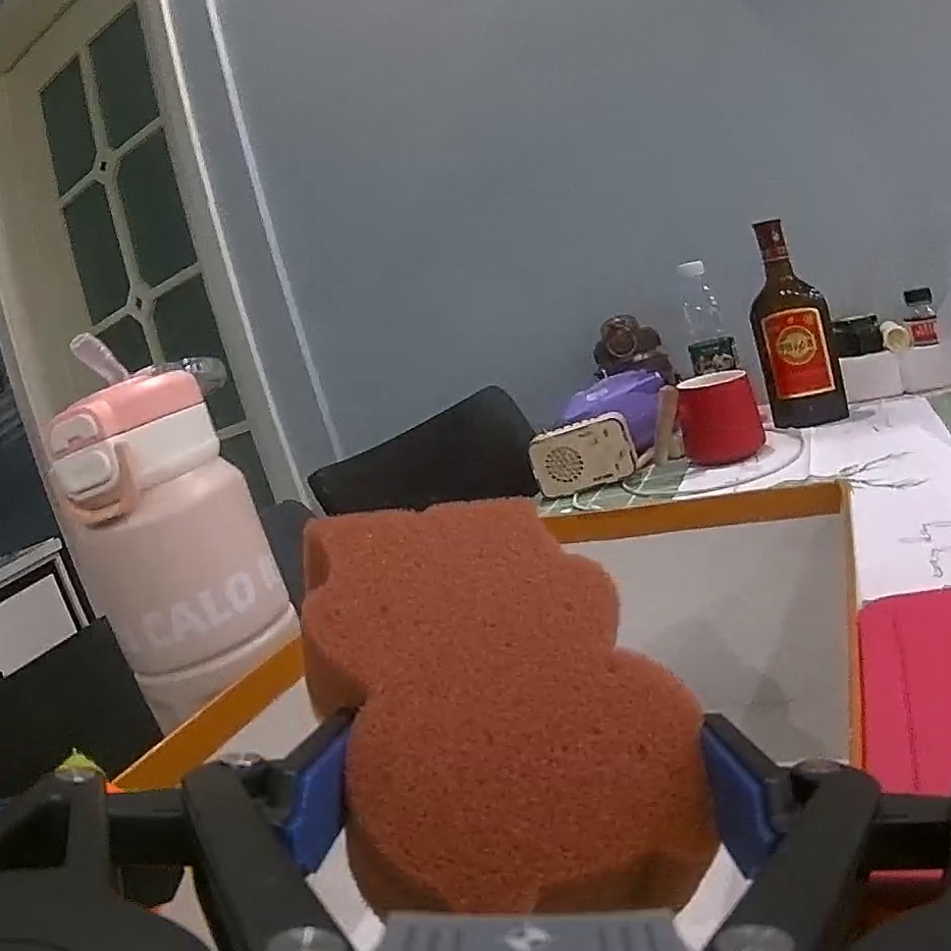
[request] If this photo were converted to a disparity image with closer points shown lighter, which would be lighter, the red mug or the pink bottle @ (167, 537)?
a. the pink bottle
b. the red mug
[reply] a.
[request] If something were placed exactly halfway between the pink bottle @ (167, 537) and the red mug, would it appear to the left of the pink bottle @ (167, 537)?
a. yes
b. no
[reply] b.
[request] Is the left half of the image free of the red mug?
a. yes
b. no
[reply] a.
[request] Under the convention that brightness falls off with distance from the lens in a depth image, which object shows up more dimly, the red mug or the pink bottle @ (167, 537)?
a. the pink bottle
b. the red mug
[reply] b.
